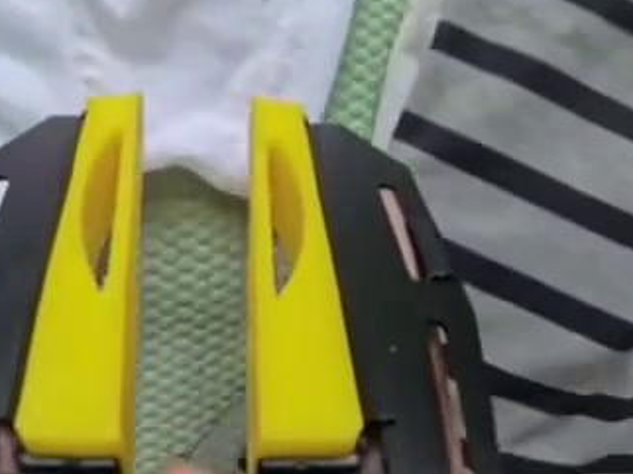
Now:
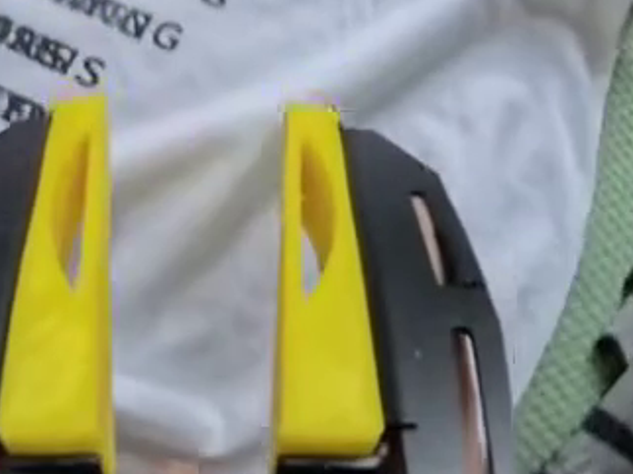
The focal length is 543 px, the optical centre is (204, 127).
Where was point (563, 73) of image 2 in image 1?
hidden
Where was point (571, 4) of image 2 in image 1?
hidden
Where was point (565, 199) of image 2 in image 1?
hidden
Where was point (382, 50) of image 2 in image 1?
out of view
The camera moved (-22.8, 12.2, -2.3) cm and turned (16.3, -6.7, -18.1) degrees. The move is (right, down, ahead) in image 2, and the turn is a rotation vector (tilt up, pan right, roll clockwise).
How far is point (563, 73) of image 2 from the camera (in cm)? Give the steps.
Match in image 1: hidden, so can't triangulate
Estimated depth ≈ 20.4 cm
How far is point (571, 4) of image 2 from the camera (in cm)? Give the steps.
Match in image 1: hidden, so can't triangulate
Estimated depth ≈ 21.0 cm
